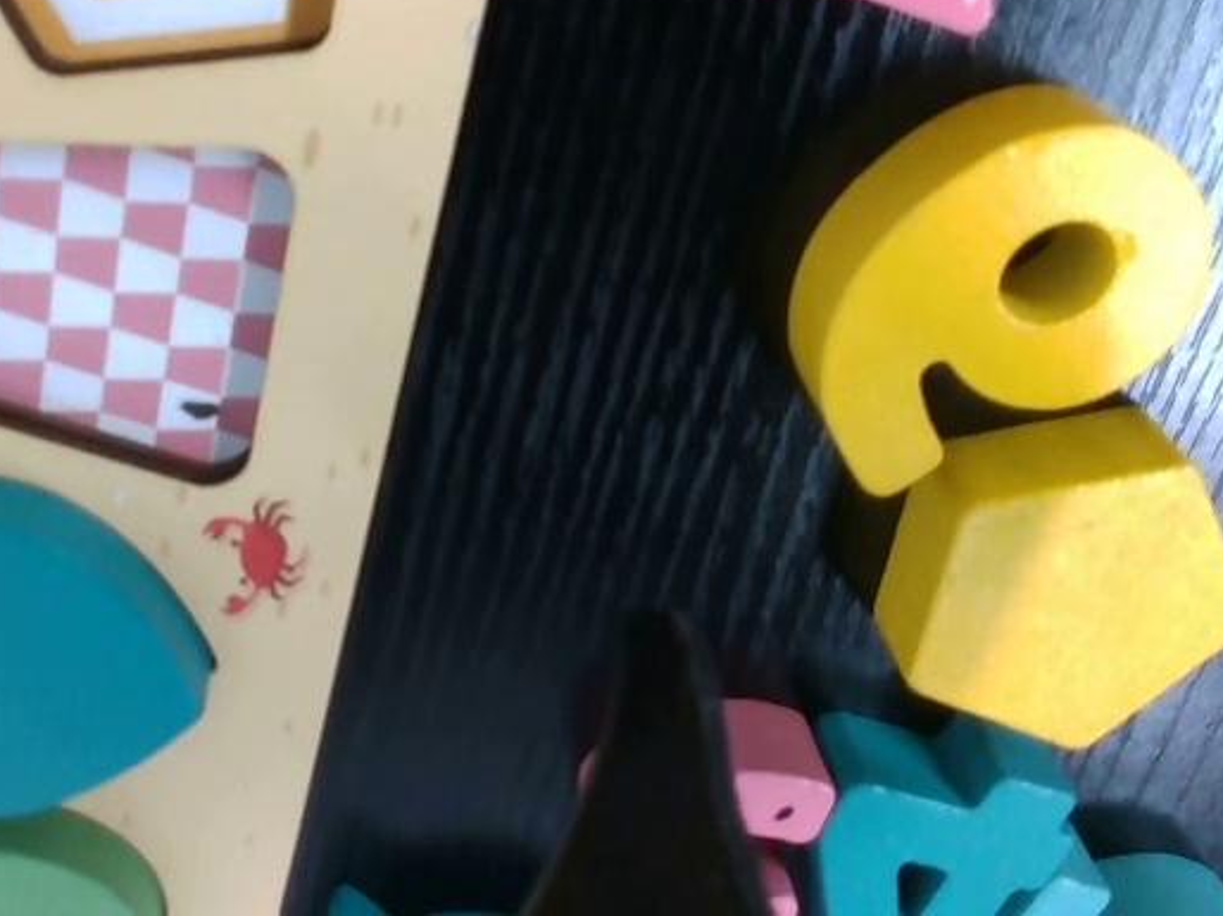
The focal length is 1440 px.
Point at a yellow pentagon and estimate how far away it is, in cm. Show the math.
Location: (1060, 581)
Edge pixels: (904, 676), (1192, 469)
Apparent size = sqrt((1192 - 904)^2 + (676 - 469)^2) = 355 px
Physical size: about 3.3 cm
Depth = focal length * physical size / apparent size = 1440 * 3.3 / 355 = 13.4 cm
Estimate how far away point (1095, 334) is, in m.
0.127
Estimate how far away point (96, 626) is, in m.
0.135
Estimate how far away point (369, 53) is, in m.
0.120
